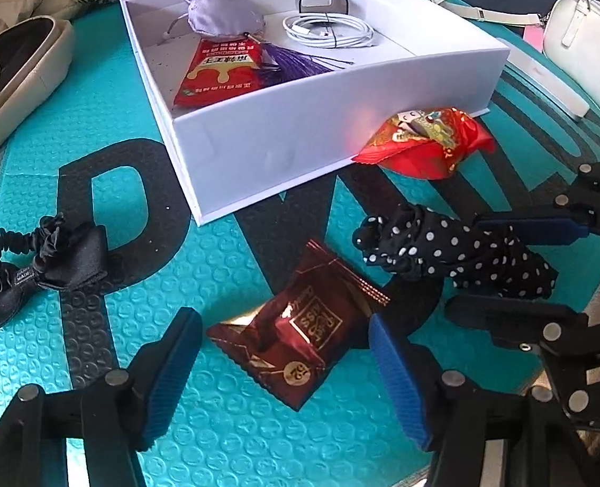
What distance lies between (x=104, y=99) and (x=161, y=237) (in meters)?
0.151

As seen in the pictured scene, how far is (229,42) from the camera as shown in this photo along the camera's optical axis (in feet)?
0.716

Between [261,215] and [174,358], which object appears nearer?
[174,358]

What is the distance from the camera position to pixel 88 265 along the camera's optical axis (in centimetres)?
11.9

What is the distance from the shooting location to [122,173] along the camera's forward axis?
0.164 metres

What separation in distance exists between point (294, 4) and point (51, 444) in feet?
1.252

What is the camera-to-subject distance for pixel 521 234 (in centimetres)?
12.7

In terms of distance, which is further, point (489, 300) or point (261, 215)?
point (261, 215)

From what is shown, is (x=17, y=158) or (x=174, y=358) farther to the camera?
(x=17, y=158)

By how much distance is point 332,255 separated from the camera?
140 mm

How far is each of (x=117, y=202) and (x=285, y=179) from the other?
0.091m

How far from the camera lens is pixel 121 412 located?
61 mm

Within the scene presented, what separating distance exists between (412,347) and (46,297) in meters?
0.159

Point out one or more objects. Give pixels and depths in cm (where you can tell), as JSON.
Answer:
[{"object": "red foil sweet", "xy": [423, 137], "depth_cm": 13.9}, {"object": "white box", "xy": [270, 148], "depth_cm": 13.2}, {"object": "dark red chocolate packet", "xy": [301, 333], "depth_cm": 11.1}, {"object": "white cable", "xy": [328, 31]}, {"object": "black bow scrunchie", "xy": [37, 264], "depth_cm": 11.3}, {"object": "lilac pouch", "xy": [222, 16], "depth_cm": 19.4}]

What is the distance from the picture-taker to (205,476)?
0.090 meters

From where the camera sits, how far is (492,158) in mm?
181

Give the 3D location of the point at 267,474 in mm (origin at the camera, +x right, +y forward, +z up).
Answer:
(-10, 93, -82)

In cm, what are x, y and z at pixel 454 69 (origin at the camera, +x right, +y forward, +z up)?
(8.8, 14.8, 9.6)
